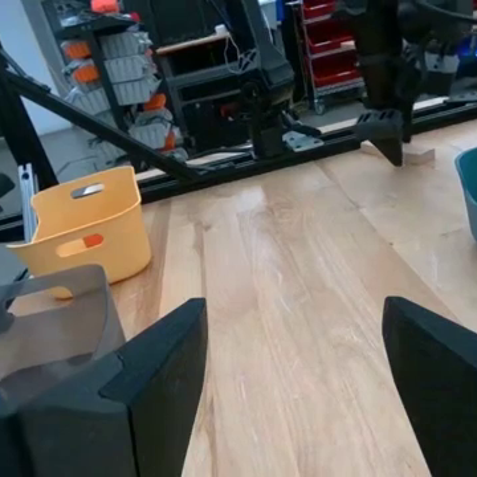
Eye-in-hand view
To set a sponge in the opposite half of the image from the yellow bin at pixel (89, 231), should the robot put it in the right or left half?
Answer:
right
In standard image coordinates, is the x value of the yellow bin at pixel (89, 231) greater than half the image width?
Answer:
no
